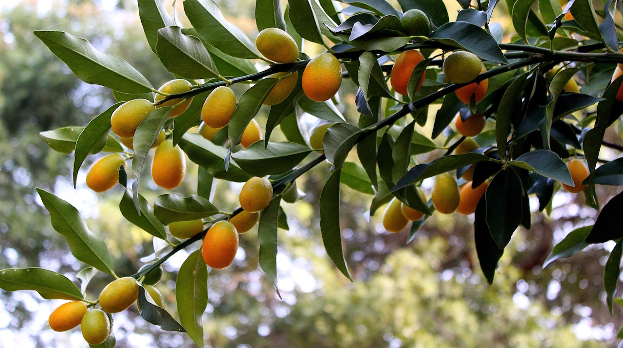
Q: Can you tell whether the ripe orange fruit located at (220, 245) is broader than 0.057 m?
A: no
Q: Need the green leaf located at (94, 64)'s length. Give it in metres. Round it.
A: Judging from the image, the green leaf located at (94, 64) is about 0.08 m long.
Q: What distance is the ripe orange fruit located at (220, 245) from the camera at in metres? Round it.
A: In this image, the depth of the ripe orange fruit located at (220, 245) is roughly 0.47 m.
